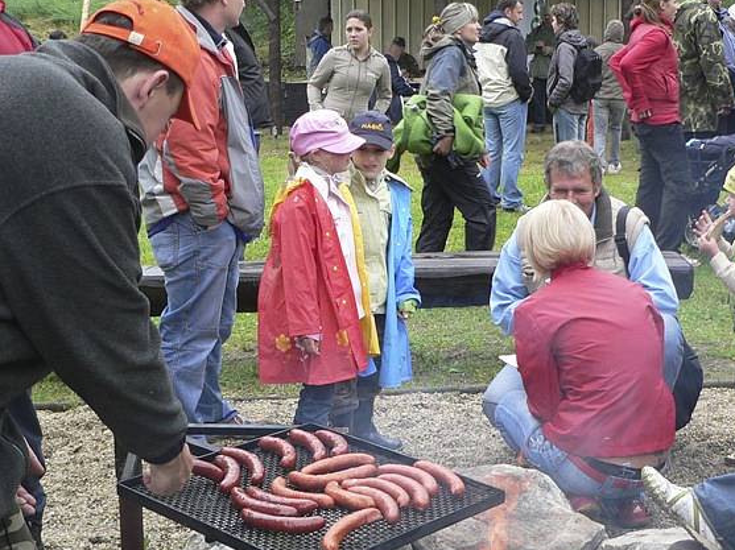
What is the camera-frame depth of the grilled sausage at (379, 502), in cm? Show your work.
Edge pixels: (352, 486), (395, 522)
Real span across the view ≈ 16.2 cm
Span in the image = √((395 - 352)² + (522 - 486)²) = 56 px
Focal length ≈ 1150 px
Depth = focal length · real span / span in the image = 1150 · 16.2 / 56 = 332.7 cm
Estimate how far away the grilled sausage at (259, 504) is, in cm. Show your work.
Edge pixels: (229, 492), (295, 516)
Real span across the view ≈ 20.2 cm
Span in the image = √((295 - 229)² + (516 - 492)²) = 70 px
Depth = focal length · real span / span in the image = 1150 · 20.2 / 70 = 331.9 cm
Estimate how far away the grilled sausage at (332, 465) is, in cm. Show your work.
Edge pixels: (299, 471), (372, 456)
Real span across the view ≈ 23.4 cm
Span in the image = √((372 - 299)² + (471 - 456)²) = 75 px
Depth = focal length · real span / span in the image = 1150 · 23.4 / 75 = 358.8 cm
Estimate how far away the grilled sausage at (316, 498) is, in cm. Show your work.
Edge pixels: (271, 482), (333, 507)
Real span across the view ≈ 19.8 cm
Span in the image = √((333 - 271)² + (507 - 482)²) = 67 px
Depth = focal length · real span / span in the image = 1150 · 19.8 / 67 = 339.9 cm
